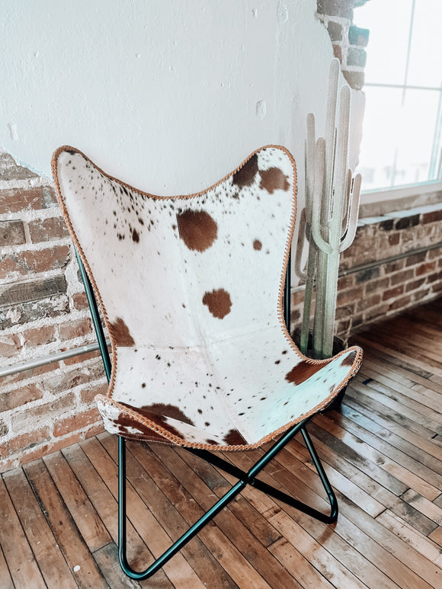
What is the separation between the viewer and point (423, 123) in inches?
103

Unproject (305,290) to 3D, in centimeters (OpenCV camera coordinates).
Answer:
(37, -2, 193)

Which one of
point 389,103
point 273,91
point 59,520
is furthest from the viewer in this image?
point 389,103

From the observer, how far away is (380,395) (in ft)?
6.31

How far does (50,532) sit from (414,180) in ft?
8.59

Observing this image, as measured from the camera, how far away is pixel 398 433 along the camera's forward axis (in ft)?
5.55

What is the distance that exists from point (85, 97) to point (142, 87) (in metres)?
0.19

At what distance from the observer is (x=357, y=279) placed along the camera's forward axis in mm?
2363

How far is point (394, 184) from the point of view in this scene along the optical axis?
8.47 ft

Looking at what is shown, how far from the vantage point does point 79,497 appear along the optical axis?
1428 millimetres

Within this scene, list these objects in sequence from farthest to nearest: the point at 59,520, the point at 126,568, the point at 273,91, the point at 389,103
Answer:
the point at 389,103 → the point at 273,91 → the point at 59,520 → the point at 126,568

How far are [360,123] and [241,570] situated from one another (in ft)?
6.02

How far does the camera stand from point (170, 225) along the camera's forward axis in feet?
4.63

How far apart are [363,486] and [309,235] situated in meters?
0.99

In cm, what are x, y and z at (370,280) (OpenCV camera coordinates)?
(83, -8, 245)

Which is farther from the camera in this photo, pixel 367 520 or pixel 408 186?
pixel 408 186

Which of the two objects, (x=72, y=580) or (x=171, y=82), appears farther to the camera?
(x=171, y=82)

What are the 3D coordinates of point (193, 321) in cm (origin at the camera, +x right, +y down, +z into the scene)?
(-9, 9, 144)

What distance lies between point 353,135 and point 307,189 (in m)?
0.53

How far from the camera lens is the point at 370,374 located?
2076 millimetres

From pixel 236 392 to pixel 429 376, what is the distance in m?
1.19

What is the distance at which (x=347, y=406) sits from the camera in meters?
1.86

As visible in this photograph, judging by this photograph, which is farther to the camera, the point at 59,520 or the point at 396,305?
the point at 396,305
